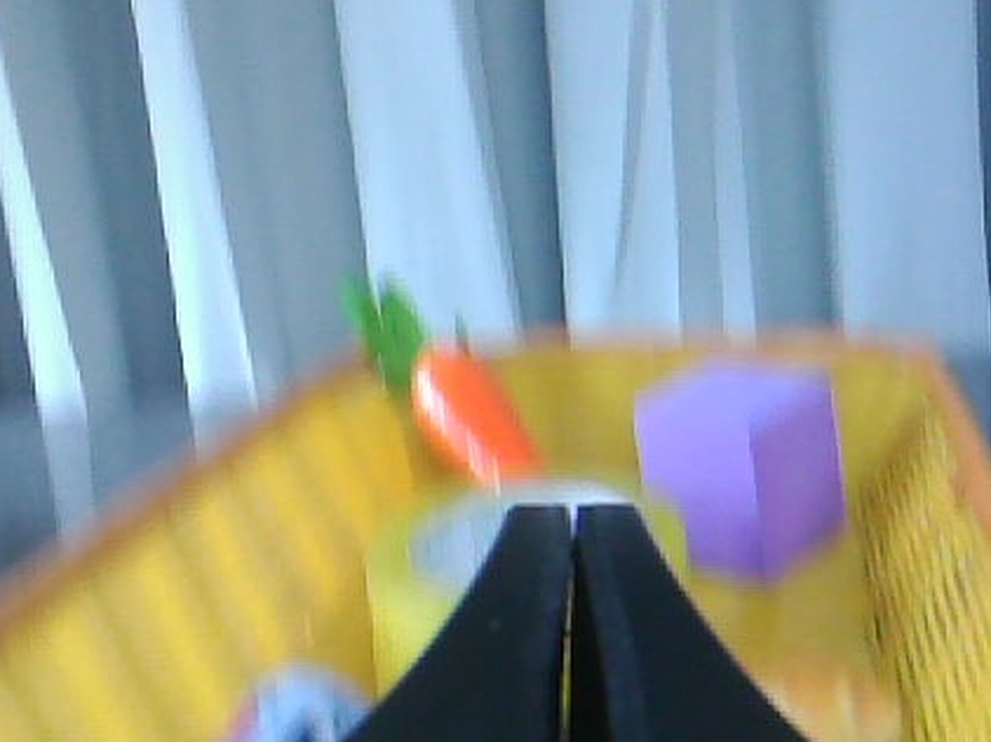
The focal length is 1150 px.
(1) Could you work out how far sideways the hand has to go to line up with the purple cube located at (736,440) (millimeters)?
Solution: Right 59 mm
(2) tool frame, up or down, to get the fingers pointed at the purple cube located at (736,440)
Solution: Down
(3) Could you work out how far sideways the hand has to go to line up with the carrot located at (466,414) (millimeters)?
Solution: Left 54 mm
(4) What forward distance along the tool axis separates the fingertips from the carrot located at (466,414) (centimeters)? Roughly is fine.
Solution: 38 cm
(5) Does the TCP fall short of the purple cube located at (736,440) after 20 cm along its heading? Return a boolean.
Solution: True
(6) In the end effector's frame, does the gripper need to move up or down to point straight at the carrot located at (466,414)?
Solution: Down
